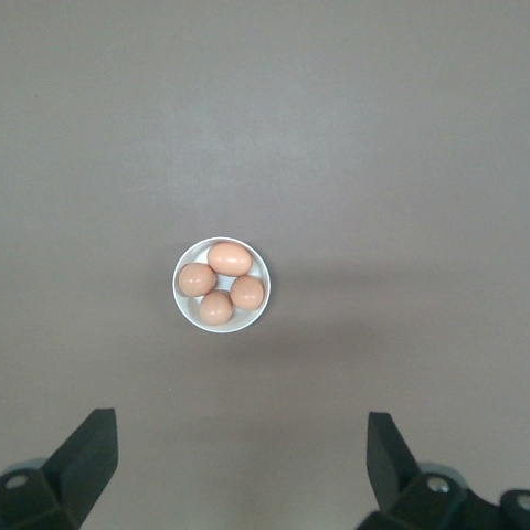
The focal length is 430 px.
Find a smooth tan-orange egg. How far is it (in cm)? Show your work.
Location: (197, 276)
Edges: (179, 279), (215, 279)
Apparent span = 215 - 179 = 36 px
Actual span: about 4.4 cm
Distance from the camera = focal length * actual span / apparent span = 430 * 4.4 / 36 = 52.6 cm
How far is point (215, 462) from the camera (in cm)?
61.0
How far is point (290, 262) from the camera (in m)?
0.569
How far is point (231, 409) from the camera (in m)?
0.599
